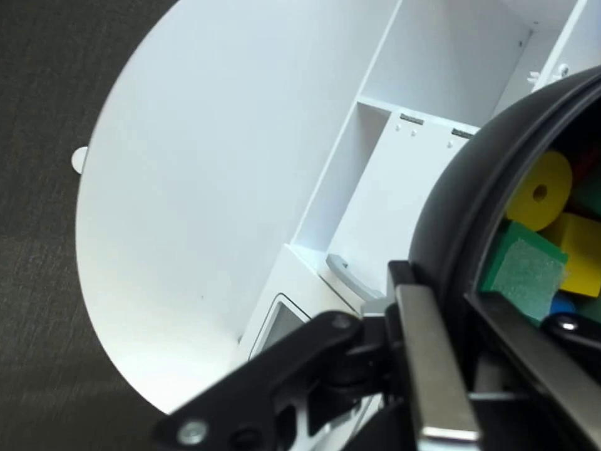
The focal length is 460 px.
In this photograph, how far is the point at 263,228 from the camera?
0.78 meters

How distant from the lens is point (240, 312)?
0.83 metres

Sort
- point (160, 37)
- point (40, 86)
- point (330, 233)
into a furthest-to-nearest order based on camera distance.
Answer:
point (40, 86), point (330, 233), point (160, 37)

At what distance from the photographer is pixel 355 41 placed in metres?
0.71

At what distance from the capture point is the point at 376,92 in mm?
661

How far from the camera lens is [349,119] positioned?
0.68 metres

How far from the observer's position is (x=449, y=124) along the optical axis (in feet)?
1.64

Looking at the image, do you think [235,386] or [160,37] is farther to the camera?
[160,37]

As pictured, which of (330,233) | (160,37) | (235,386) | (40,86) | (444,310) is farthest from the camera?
(40,86)

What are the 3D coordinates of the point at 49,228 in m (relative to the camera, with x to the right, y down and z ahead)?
(-0.729, 0.010, 1.411)

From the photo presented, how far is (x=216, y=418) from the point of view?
0.274 ft

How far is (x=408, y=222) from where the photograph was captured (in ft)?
1.71

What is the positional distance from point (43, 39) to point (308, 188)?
35.66 inches

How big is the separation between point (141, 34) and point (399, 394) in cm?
141.0

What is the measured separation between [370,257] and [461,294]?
43.5 centimetres

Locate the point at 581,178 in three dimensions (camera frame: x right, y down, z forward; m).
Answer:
(0.120, -0.020, 0.187)

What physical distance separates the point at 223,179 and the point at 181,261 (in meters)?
0.15

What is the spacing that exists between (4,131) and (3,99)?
8.3 centimetres

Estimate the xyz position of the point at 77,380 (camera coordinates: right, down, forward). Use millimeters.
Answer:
(-747, 524, 1620)

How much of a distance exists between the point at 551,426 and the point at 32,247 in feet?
5.14

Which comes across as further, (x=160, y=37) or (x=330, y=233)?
(x=330, y=233)

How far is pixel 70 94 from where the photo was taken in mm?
1305

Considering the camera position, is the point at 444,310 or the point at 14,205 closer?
the point at 444,310
